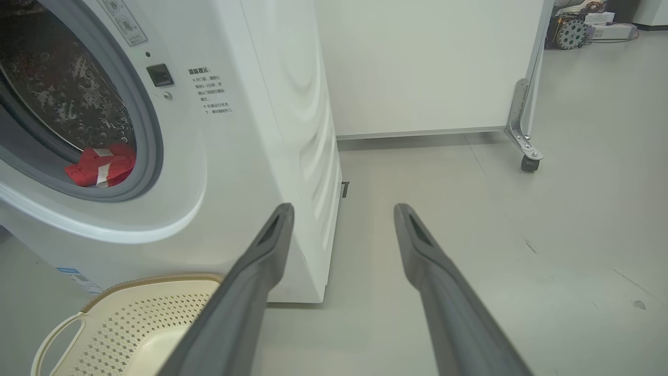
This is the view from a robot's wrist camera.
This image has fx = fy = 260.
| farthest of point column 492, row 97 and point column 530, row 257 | point column 492, row 97 |
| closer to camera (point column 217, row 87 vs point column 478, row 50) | point column 217, row 87 |
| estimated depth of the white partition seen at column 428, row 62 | 0.699 m |
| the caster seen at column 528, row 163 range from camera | 0.683 m |
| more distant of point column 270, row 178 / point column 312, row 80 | point column 312, row 80 |
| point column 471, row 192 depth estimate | 0.674 m |
